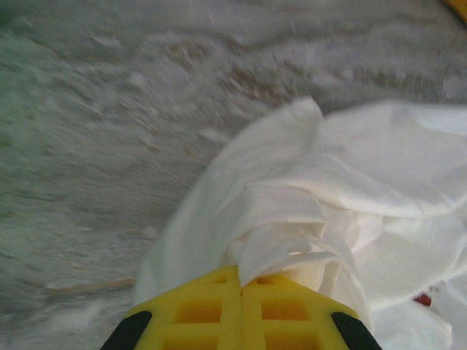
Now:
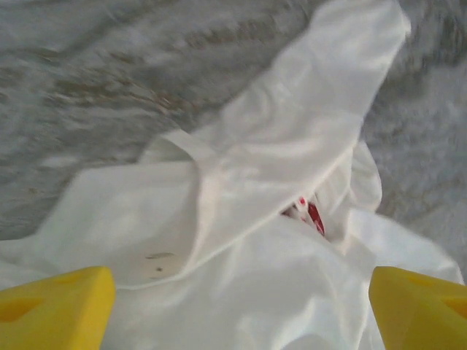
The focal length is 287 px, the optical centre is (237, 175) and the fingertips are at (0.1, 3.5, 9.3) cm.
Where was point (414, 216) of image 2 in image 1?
out of view
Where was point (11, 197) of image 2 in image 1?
[170, 151]
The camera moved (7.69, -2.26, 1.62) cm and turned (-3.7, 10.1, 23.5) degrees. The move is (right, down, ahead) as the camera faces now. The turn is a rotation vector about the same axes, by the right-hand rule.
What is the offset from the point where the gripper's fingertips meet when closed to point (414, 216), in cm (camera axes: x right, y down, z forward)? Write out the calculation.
In image 1: out of view, so can't triangulate
Depth by eye ≈ 27.7 cm
Right of the camera ≈ 17.3 cm
Down from the camera ≈ 4.1 cm
Offset = (right, down, depth) − fingertips = (17.3, 4.1, 27.7) − (0.1, 3.5, 9.3) = (17.2, 0.6, 18.4) cm
Is that point where the fingertips would close? no
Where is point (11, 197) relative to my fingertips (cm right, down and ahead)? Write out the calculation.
In image 1: (170, 151)
Lens distortion: small
With the camera's turn undone = (170, 151) rotated by (3.7, -10.1, -23.5) degrees = (106, 172)
Parallax in x = 106 − 11 = 95 px
Pixels from centre = 106 − 237 = -131 px
Depth = (focal length × move right − pixels from centre × move ahead) ÷ parallax = (287 × 7.69 − (-131) × 1.62) ÷ 95 = (2207.03 − (-212.22)) ÷ 95 = 2419.25 ÷ 95 = 25.5 cm
Right of the camera ≈ -20.3 cm
Down from the camera ≈ 2.0 cm
Offset = (right, down, depth) − fingertips = (-20.3, 2.0, 25.5) − (0.1, 3.5, 9.3) = (-20.4, -1.5, 16.2) cm
Is that point where the fingertips would close? no
